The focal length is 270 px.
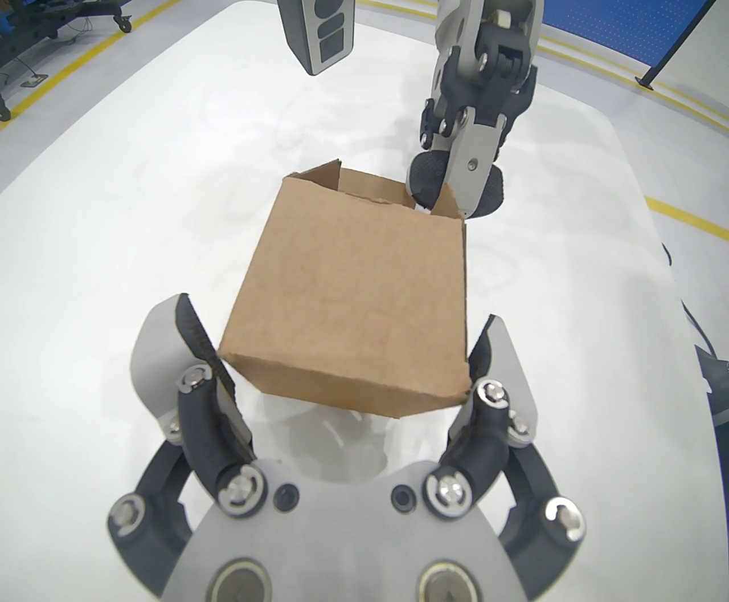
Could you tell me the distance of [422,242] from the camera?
4.35 inches

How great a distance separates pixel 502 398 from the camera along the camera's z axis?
81 mm

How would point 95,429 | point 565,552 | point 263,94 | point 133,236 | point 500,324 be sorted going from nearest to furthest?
point 565,552 → point 500,324 → point 95,429 → point 133,236 → point 263,94

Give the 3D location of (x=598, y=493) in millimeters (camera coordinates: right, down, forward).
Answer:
(153, 115, 153)

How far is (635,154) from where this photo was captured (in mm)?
1436

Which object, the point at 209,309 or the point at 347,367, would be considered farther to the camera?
the point at 209,309

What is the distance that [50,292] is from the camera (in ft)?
0.529

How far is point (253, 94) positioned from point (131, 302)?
9.74 inches

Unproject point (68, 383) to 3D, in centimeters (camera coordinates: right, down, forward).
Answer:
(-15.6, 4.3, 14.1)

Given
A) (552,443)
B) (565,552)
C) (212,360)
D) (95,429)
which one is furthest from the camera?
(552,443)

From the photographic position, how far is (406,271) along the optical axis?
3.98 inches

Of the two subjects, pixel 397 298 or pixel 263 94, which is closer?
pixel 397 298

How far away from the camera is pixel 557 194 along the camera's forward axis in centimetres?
27.4

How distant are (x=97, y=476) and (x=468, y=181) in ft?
0.811

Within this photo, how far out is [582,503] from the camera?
5.90 inches

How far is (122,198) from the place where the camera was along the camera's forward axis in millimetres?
199

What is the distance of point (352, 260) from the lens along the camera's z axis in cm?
9.7

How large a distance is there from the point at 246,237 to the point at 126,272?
0.081 metres

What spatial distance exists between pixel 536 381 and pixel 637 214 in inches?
10.67

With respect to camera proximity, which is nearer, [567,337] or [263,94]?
[567,337]

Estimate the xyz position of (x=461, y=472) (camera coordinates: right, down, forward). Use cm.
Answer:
(2.7, 4.0, 6.3)

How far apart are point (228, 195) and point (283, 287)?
6.55 inches

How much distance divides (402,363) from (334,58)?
19.3cm
